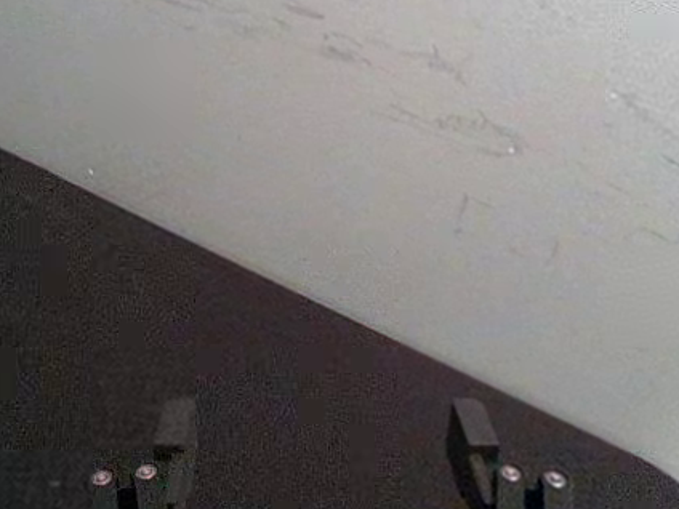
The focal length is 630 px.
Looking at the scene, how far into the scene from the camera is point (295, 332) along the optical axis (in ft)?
1.325

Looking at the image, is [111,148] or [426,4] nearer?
[426,4]

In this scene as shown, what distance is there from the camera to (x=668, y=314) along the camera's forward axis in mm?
409

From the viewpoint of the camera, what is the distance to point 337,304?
17.89 inches

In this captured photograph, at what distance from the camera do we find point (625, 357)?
0.426m

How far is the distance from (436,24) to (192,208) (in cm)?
20.9

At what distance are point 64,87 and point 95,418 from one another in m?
0.256

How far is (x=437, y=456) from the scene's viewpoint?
1.183 ft

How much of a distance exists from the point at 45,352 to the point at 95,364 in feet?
0.082

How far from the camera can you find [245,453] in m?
0.311

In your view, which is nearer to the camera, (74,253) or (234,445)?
(234,445)

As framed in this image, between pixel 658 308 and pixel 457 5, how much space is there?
8.86 inches

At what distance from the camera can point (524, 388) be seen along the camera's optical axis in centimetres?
45.1

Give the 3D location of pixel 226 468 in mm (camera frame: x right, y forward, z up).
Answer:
(-53, 299, -101)

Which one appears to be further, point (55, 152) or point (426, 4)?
point (55, 152)

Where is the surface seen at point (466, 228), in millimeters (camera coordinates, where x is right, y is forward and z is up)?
(81, 413, 17)

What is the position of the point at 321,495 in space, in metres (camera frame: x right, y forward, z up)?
(-0.009, 0.309, -0.115)

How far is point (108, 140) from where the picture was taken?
1.448ft

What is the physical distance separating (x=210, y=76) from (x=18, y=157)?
165 mm

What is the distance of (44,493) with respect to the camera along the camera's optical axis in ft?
0.832

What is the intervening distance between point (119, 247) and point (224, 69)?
136mm
